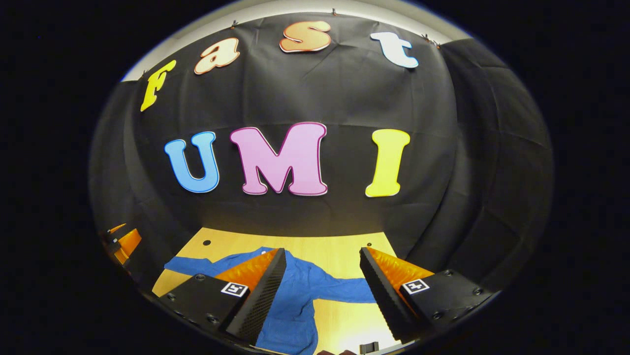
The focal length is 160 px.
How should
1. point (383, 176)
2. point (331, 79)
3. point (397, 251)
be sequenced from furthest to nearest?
point (397, 251) > point (383, 176) > point (331, 79)

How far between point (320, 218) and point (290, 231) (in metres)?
0.188

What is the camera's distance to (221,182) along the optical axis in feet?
2.034

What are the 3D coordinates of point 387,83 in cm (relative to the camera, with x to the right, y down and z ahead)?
(29.4, -46.0, 47.9)

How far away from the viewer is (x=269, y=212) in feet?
2.287

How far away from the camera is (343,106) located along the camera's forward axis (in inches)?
20.47

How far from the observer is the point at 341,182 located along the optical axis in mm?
634

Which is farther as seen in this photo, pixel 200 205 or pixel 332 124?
pixel 200 205

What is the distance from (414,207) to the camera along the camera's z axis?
0.708 metres

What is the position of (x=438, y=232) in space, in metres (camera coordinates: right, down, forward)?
(0.741, 0.354, 0.693)

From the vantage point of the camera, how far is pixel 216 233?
2.465 feet

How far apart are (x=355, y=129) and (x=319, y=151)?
169 millimetres

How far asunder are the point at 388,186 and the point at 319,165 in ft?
1.071

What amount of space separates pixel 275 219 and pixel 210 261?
0.426 metres

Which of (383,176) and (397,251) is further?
(397,251)

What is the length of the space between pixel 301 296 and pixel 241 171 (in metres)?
0.601

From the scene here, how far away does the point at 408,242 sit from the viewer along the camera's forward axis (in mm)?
826

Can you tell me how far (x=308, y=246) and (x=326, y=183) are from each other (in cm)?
37.2

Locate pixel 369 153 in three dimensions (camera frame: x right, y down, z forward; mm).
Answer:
(214, -128, 592)

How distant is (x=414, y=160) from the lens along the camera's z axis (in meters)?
0.609

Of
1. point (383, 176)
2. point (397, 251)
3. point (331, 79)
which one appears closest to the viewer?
point (331, 79)

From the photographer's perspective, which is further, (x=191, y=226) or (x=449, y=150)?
(x=191, y=226)

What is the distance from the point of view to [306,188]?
63.2 centimetres
